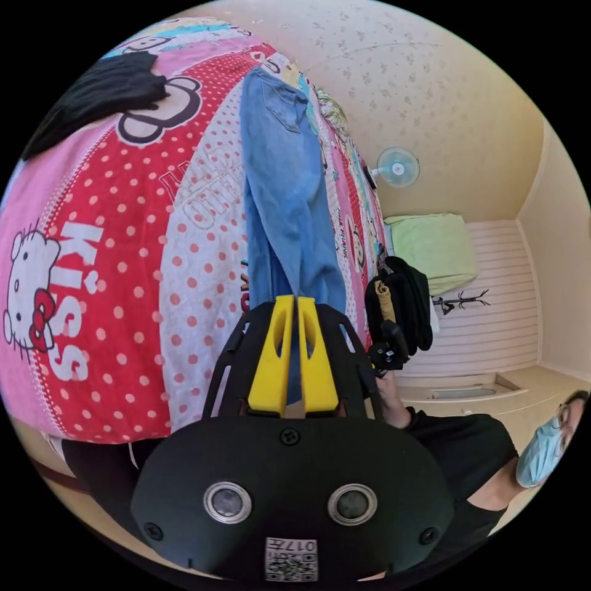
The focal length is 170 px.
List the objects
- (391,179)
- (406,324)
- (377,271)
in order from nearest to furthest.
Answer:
(406,324) < (377,271) < (391,179)

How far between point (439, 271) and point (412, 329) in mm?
1947

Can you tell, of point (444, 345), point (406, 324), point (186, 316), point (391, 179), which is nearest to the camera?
point (186, 316)

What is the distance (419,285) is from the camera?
1.953 feet

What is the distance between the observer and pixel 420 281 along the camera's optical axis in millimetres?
635

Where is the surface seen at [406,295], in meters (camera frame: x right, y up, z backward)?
(0.415, 0.029, -0.584)

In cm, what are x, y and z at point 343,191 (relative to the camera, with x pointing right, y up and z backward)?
(18.6, 44.5, -59.7)

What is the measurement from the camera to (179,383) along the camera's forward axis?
12.0 cm

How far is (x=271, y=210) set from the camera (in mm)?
228

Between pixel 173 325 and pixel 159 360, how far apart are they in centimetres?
3.1

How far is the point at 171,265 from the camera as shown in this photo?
123 mm

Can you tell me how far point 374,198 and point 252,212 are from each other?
147.1 centimetres

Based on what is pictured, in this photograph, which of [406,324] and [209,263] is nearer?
[209,263]

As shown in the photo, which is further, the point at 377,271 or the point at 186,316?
the point at 377,271

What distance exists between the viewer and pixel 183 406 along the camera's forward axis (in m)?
0.123

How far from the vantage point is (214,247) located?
0.158 meters

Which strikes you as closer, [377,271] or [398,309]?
[398,309]

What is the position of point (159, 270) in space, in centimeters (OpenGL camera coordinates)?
(-11.3, 2.7, -11.5)

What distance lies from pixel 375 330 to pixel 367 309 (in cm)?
9.3

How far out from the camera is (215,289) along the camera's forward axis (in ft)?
0.513

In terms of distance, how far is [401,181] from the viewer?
114.4 centimetres

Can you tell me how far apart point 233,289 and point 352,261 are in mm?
470

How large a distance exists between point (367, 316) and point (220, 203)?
23.72 inches
